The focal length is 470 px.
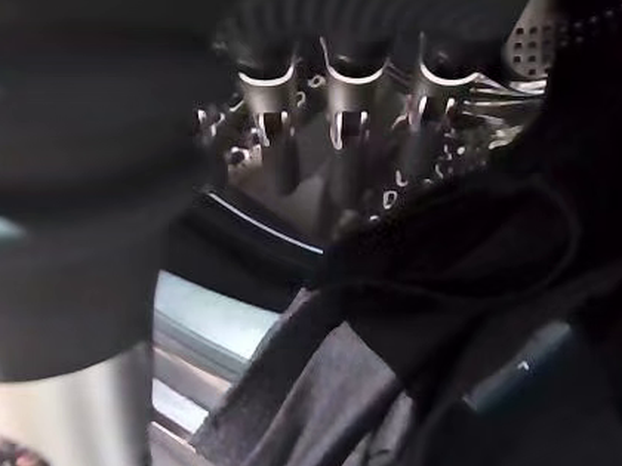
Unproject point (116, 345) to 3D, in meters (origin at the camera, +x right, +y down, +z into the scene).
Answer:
(-0.028, 0.016, 0.065)

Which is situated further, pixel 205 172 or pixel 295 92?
pixel 295 92

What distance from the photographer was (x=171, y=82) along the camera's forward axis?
0.178 ft

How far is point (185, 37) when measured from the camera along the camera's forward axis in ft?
0.176

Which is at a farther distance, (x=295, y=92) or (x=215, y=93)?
(x=295, y=92)

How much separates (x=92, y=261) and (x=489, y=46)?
0.086 m

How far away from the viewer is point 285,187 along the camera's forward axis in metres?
0.155

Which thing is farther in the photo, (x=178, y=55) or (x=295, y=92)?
(x=295, y=92)

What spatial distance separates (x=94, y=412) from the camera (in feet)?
0.219

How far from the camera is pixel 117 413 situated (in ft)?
0.228

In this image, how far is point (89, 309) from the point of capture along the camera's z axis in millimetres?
59

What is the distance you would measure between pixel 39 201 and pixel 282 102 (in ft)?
0.324

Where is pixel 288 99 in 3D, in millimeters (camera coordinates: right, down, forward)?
(-7, -38, 141)

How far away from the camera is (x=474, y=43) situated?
0.099 meters

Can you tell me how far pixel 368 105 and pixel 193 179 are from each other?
0.090 metres

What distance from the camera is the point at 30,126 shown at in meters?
0.046

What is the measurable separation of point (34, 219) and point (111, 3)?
2.3cm
